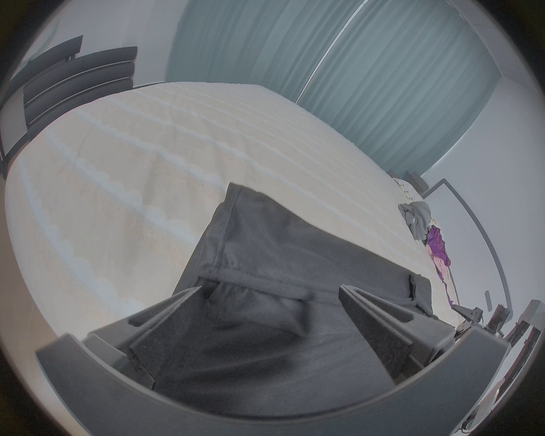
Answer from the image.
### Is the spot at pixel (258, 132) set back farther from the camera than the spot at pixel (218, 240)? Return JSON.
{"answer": true}

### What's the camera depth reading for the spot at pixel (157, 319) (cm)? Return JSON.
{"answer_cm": 4.7}

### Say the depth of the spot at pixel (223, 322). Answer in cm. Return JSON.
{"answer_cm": 9.2}

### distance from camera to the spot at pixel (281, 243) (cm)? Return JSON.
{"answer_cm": 14.7}

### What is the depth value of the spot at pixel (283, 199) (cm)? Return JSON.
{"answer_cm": 20.6}

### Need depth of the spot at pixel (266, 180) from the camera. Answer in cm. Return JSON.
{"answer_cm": 21.2}

